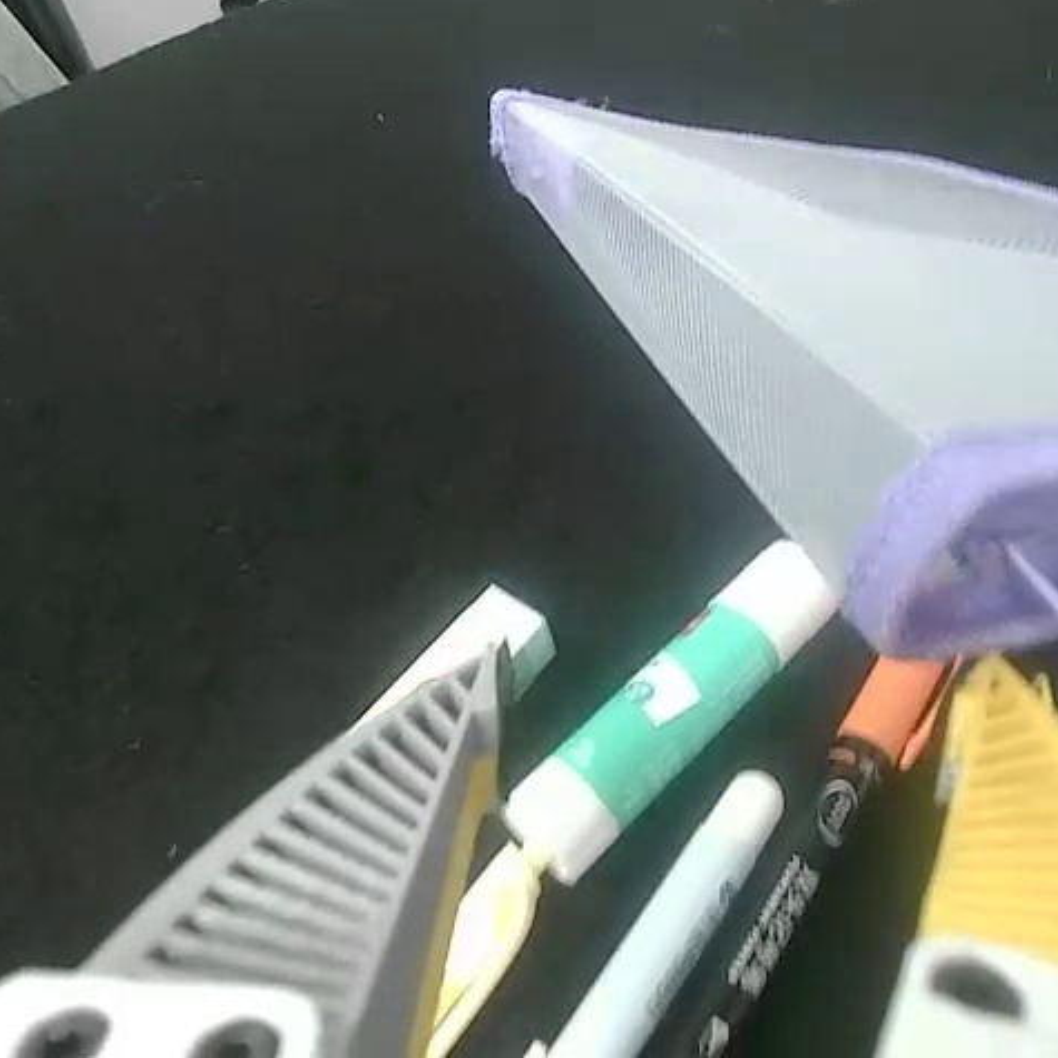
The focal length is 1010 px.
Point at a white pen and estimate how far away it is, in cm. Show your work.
Location: (687, 912)
Endpoints: (646, 907), (707, 948)
Apparent size = √((707 − 646)² + (948 − 907)²) = 73 px
True size ≈ 1.3 cm
Depth = focal length × true size ÷ apparent size = 1010 × 1.3 ÷ 73 = 18.0 cm
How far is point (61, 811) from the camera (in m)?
0.219
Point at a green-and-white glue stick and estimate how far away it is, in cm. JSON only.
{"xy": [676, 707], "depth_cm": 20.2}
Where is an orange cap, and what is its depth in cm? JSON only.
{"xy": [887, 707], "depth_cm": 20.3}
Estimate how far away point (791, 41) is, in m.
0.386
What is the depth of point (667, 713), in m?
0.201
